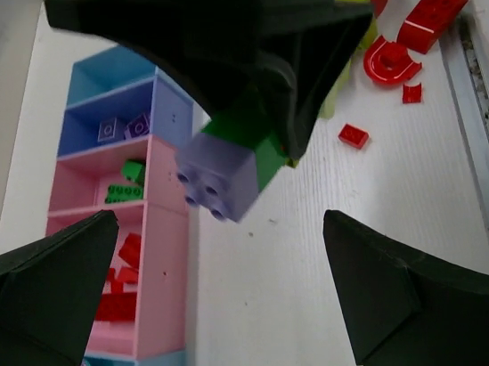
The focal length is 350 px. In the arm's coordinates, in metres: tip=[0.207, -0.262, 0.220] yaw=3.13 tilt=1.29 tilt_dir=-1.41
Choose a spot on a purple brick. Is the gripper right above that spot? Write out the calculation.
Purple brick: pixel (216, 173)
Going straight down, the gripper lands at: (224, 221)
Gap right in the image ≈ 0.007 m, after correcting for the viewing angle (in raw pixels, the point is left of the landing spot)
Gap up in the image ≈ 0.016 m
Image right, in the arm's axes = (cos(yaw), sin(yaw)) = (cos(3.13), sin(3.13)) = (-1.000, 0.012)
Image up, in the arm's axes = (-sin(yaw), cos(yaw)) = (-0.012, -1.000)
Move = gap right × image right + gap up × image up = 0.007 × (-1.000, 0.012) + 0.016 × (-0.012, -1.000) = (-0.007, -0.016) m
New position = tip + move = (0.207, -0.262) + (-0.007, -0.016) = (0.200, -0.278) m
Distance to move = √((-0.007)² + (-0.016)²) = 0.017 m
Lined up (within 0.02 m)? 0.017 < 0.02, so yes
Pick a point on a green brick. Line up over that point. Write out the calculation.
Green brick: pixel (134, 170)
Going straight down, the gripper lands at: (224, 221)
Gap right in the image ≈ -0.227 m
Gap up in the image ≈ 0.125 m
Image right, in the arm's axes = (cos(yaw), sin(yaw)) = (cos(3.13), sin(3.13)) = (-1.000, 0.012)
Image up, in the arm's axes = (-sin(yaw), cos(yaw)) = (-0.012, -1.000)
Move = gap right × image right + gap up × image up = -0.227 × (-1.000, 0.012) + 0.125 × (-0.012, -1.000) = (0.226, -0.128) m
New position = tip + move = (0.207, -0.262) + (0.226, -0.128) = (0.433, -0.390) m
Distance to move = √(0.226² + (-0.128)²) = 0.260 m
Lined up before moving (within 0.02 m)? 0.260 ≥ 0.02, so no
